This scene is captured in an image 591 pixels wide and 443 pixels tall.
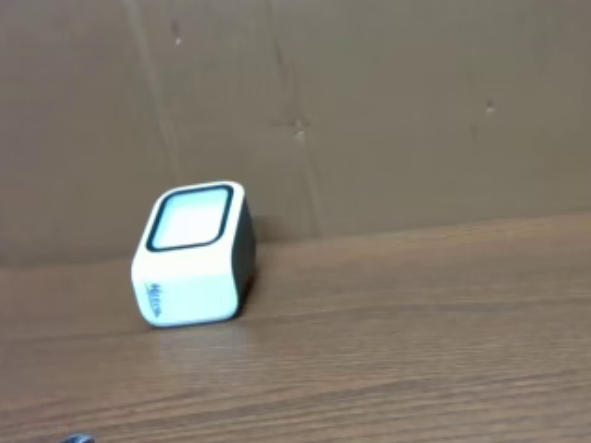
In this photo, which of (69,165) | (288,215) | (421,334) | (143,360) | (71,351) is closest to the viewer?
(421,334)

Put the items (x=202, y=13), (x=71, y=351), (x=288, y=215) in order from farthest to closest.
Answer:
1. (x=288, y=215)
2. (x=202, y=13)
3. (x=71, y=351)

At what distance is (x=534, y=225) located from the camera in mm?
576

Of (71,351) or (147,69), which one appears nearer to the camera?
(71,351)

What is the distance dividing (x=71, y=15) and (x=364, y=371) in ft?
1.53

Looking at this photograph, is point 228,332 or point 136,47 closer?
point 228,332

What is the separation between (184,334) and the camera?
53.6 cm

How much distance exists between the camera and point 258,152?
653 millimetres

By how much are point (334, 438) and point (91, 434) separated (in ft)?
0.58

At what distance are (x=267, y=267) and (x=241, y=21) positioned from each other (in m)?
0.24

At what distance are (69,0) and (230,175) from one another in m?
0.23

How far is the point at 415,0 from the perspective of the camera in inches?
21.59

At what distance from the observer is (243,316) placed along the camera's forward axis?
0.54m

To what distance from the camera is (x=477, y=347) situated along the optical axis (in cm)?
41.7

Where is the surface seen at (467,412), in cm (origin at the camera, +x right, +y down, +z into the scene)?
(10.8, 11.9, 35.9)

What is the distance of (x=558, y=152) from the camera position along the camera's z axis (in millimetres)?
564

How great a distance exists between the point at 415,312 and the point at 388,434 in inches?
5.48

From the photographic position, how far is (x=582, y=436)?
31.6 centimetres

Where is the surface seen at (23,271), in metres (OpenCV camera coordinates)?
(-0.318, 0.061, 0.769)

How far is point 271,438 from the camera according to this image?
383 mm

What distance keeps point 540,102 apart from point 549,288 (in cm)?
19.1

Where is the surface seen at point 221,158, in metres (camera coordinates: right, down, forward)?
(-0.076, -0.067, 0.667)

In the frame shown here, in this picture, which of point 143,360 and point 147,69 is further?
point 147,69
